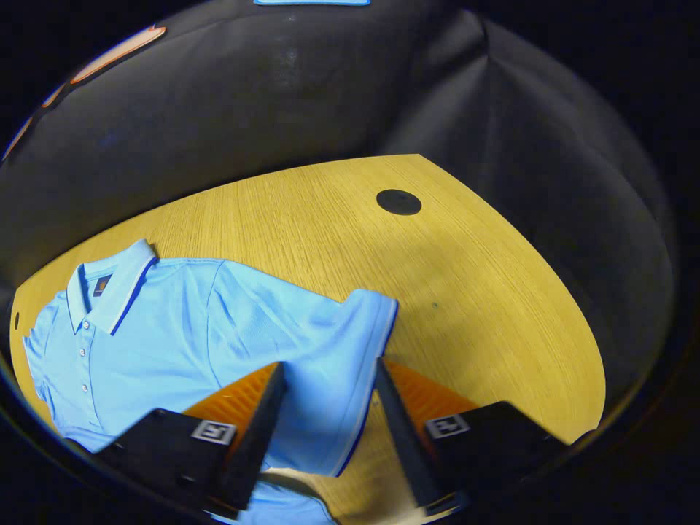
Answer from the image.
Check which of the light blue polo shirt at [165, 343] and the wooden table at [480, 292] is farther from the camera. wooden table
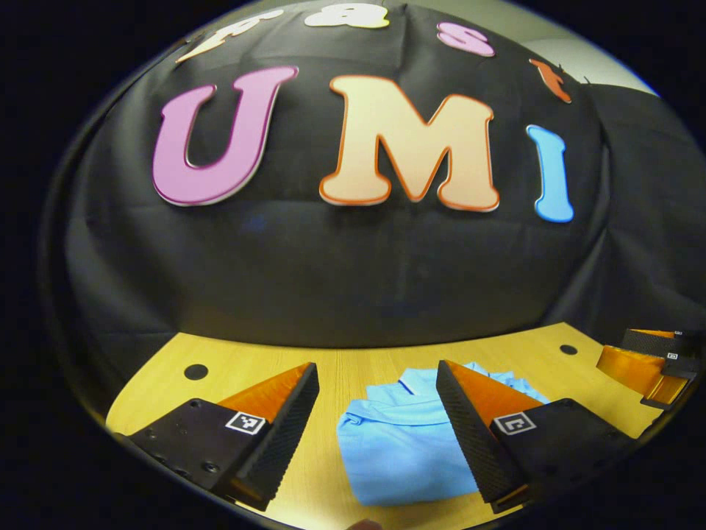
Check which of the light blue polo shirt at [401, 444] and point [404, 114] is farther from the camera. point [404, 114]
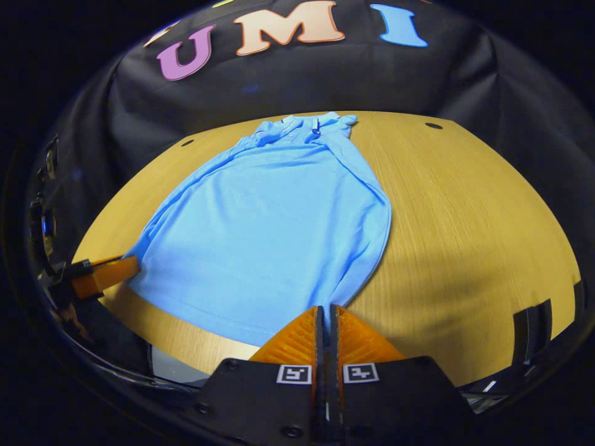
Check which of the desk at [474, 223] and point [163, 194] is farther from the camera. point [163, 194]
